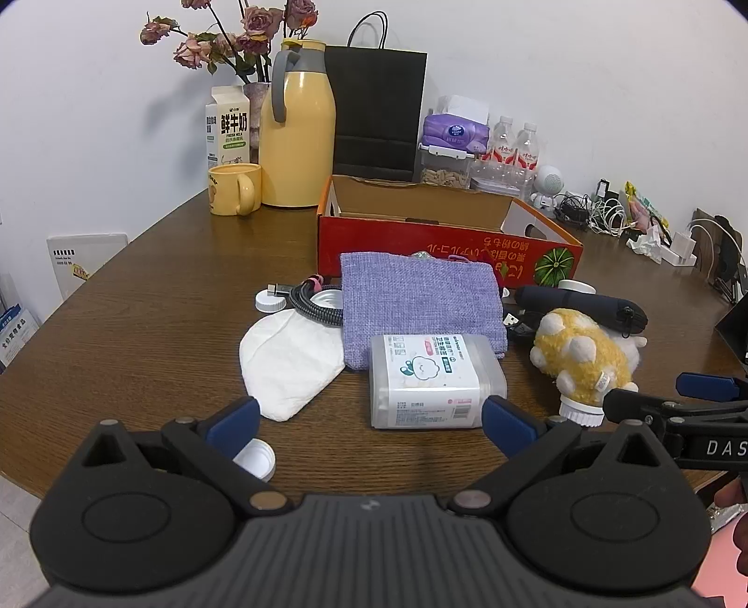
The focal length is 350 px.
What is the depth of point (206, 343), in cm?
27.0
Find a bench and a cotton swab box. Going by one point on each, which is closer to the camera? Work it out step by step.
Bench: pixel (140, 327), depth ≈ 27.6 cm
Cotton swab box: pixel (434, 380), depth ≈ 20.1 cm
Depths: 20.1 < 27.6
Closer to the camera: cotton swab box
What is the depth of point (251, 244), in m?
0.447
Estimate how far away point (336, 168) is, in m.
0.689
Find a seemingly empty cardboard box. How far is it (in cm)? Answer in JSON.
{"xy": [444, 238], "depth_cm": 36.0}
